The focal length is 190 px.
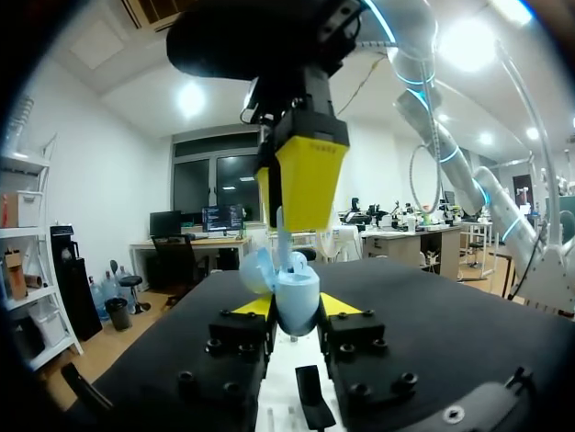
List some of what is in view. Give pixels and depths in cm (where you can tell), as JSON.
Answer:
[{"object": "slim pale earbud", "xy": [283, 235]}, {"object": "pale-blue earbud case", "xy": [297, 301], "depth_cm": 10.2}, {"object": "lid", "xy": [255, 271], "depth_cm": 10.9}]

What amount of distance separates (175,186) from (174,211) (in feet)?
2.754

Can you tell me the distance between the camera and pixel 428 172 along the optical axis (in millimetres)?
2826

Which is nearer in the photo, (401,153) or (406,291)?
(406,291)

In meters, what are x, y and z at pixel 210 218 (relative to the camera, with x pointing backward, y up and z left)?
(-2.282, -0.024, 0.957)

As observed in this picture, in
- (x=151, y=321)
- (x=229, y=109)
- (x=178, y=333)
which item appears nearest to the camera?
(x=178, y=333)

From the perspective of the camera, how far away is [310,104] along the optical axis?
0.071 meters

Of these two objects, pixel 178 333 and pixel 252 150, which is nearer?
pixel 178 333

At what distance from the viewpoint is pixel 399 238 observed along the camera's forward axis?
1430 mm

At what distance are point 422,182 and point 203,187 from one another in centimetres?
377.9

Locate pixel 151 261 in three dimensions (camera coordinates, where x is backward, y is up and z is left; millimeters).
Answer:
(-2178, -620, 1934)

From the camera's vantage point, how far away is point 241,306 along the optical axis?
0.371 metres

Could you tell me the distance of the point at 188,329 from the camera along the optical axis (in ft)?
0.854

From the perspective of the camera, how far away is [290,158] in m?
0.074

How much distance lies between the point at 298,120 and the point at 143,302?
2447 mm

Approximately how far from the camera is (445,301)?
253mm

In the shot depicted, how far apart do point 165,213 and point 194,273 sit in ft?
3.911

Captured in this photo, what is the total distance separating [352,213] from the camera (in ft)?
5.923
